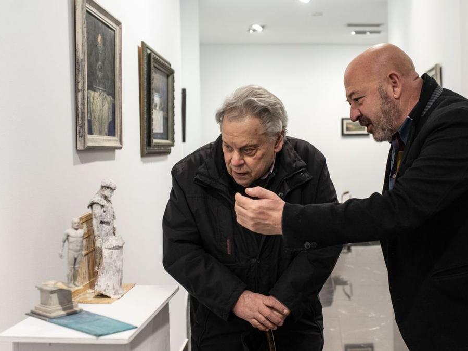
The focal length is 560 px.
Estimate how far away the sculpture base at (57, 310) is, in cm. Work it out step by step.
Edge pixels: (27, 312), (82, 310)
Physical size ≈ 18.5 cm
Apparent size = sqrt((82 - 27)^2 + (312 - 310)^2) = 55 px
Depth = focal length * physical size / apparent size = 560 * 18.5 / 55 = 188.4 cm
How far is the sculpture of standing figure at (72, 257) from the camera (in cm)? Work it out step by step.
Edge pixels: (77, 218), (68, 285)
Physical size ≈ 25.4 cm
Apparent size = sqrt((77 - 68)^2 + (285 - 218)^2) = 68 px
Depth = focal length * physical size / apparent size = 560 * 25.4 / 68 = 209.2 cm
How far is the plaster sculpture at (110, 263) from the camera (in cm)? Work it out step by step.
Edge pixels: (113, 235), (112, 298)
Physical size ≈ 25.4 cm
Apparent size = sqrt((113 - 112)^2 + (298 - 235)^2) = 63 px
Depth = focal length * physical size / apparent size = 560 * 25.4 / 63 = 225.8 cm
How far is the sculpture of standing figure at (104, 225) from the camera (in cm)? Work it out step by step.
Edge pixels: (101, 182), (100, 263)
Physical size ≈ 33.2 cm
Apparent size = sqrt((101 - 100)^2 + (263 - 182)^2) = 81 px
Depth = focal length * physical size / apparent size = 560 * 33.2 / 81 = 229.5 cm
